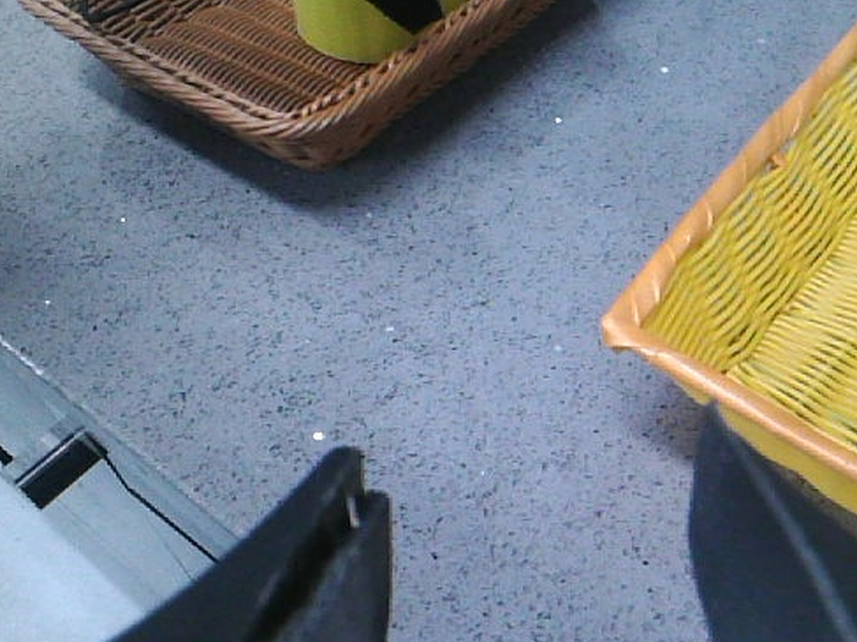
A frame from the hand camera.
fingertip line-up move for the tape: Left 110mm / up 25mm.
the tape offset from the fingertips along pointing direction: 428mm.
